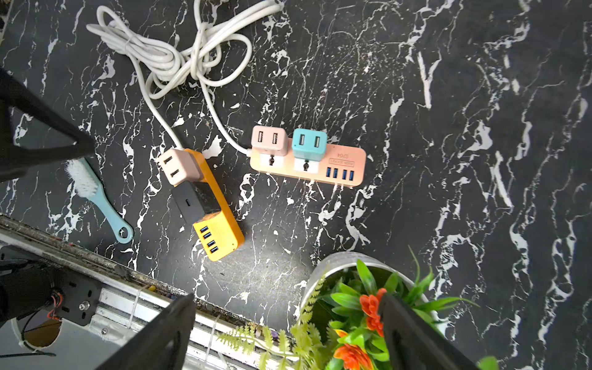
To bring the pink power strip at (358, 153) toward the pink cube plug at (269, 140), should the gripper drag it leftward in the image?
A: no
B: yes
B
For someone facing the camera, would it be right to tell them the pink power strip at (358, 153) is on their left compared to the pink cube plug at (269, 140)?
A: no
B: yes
B
